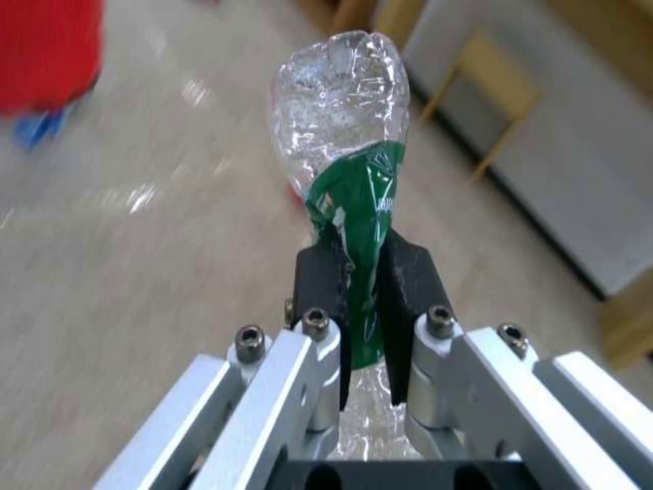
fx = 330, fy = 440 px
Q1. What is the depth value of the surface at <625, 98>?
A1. 1.41 m

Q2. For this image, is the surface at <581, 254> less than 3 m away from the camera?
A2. yes

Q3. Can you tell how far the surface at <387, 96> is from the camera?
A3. 0.12 m

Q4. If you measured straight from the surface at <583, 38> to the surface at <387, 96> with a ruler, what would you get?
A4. 1.79 m

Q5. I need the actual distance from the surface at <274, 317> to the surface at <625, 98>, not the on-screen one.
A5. 1.69 m

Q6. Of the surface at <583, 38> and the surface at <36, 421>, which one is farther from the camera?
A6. the surface at <583, 38>

